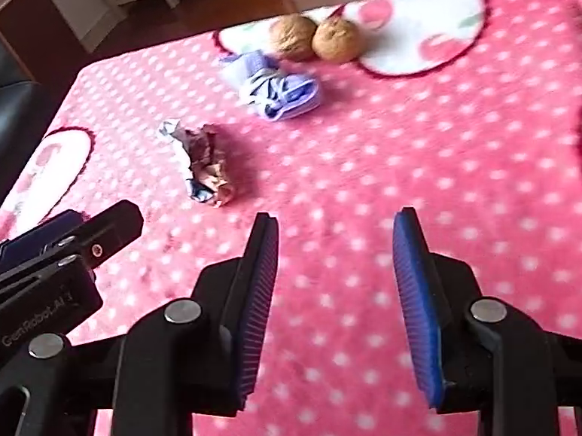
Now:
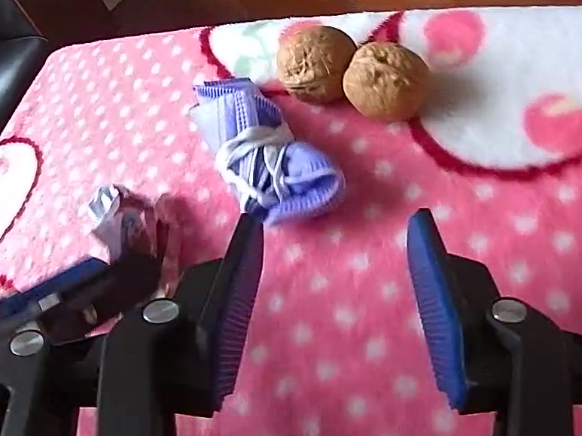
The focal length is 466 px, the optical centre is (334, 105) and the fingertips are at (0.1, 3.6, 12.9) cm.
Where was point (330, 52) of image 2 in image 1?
[304, 26]
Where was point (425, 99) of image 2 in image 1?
[360, 48]
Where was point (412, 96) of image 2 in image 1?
[354, 44]
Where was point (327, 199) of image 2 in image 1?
[310, 99]
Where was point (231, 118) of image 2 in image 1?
[250, 66]
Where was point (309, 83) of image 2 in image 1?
[293, 45]
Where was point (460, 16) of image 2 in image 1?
[379, 3]
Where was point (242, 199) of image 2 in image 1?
[260, 109]
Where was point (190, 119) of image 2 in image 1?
[214, 85]
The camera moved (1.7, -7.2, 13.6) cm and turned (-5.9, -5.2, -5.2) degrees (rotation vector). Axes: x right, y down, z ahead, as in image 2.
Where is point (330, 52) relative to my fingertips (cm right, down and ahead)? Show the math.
Same point in image 1: (304, 26)
Lens distortion: small
With the camera's turn undone = (304, 26) rotated by (5.9, 5.2, 5.2) degrees = (356, -25)
Disparity in y = -25 - 52 = -77 px
Pixels from centre = -25 - 105 = -130 px
Depth = (focal length * move down - pixels from centre * move ahead) / disparity = (466 * (-7.2) - (-130) * 13.6) / (-77) = (-3355.2 - (-1768)) / (-77) = -1587.2 / (-77) = 20.6 cm
Right of the camera = (x - centre x) * depth / focal length = (330 - 334) * 20.6 / 466 = -0.2 cm
Down from the camera = (y - centre y) * depth / focal length = (52 - 105) * 20.6 / 466 = -2.3 cm
From the fingertips = (right, down, depth) - fingertips = (-0.2, -2.3, 20.6) - (0.1, 3.6, 12.9) = (-0.3, -5.9, 7.7) cm
Is that point where the fingertips would close? no
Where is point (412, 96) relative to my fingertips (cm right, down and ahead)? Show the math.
Same point in image 1: (354, 44)
Lens distortion: small
With the camera's turn undone = (354, 44) rotated by (5.9, 5.2, 5.2) degrees = (405, -2)
Disparity in y = -2 - 96 = -98 px
Pixels from centre = -2 - 105 = -107 px
Depth = (focal length * move down - pixels from centre * move ahead) / disparity = (466 * (-7.2) - (-107) * 13.6) / (-98) = (-3355.2 - (-1455.2)) / (-98) = -1900 / (-98) = 19.4 cm
Right of the camera = (x - centre x) * depth / focal length = (412 - 334) * 19.4 / 466 = 3.2 cm
Down from the camera = (y - centre y) * depth / focal length = (96 - 105) * 19.4 / 466 = -0.4 cm
From the fingertips = (right, down, depth) - fingertips = (3.2, -0.4, 19.4) - (0.1, 3.6, 12.9) = (3.1, -4.0, 6.5) cm
Is that point where the fingertips would close? no
